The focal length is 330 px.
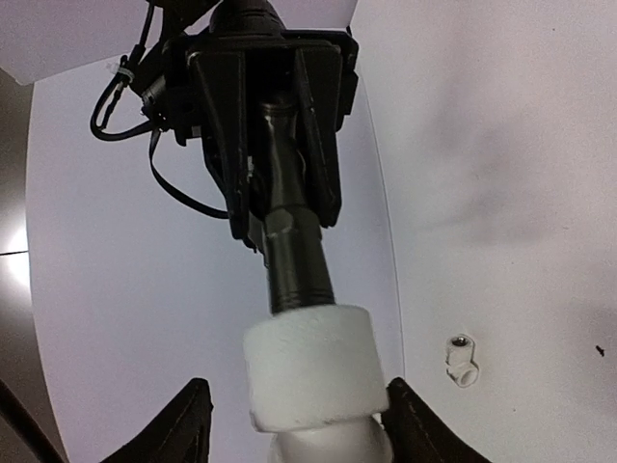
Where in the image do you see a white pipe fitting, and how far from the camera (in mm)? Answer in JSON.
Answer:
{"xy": [308, 367], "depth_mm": 73}

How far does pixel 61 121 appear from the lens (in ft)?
2.273

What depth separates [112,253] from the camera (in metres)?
0.672

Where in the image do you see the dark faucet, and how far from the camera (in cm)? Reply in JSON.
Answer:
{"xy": [294, 251], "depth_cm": 9.6}

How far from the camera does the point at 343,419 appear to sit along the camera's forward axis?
67 mm

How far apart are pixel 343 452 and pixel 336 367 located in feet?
0.073

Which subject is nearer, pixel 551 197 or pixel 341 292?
pixel 551 197

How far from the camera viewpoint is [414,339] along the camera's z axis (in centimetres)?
58.7

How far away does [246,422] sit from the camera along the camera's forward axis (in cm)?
65.7

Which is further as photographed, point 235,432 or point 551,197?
point 235,432

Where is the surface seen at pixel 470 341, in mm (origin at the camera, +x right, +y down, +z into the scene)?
(226, 153, 376)

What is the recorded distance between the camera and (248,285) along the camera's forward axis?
68.6 centimetres

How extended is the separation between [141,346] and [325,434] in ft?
2.394

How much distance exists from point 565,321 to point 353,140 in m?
0.592

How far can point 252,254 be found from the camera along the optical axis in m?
0.692

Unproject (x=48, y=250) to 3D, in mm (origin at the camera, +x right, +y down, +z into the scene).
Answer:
(-634, 61, 662)

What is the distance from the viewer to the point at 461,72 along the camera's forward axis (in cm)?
33.4

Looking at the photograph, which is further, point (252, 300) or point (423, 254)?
point (252, 300)

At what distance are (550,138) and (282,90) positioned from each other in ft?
0.781
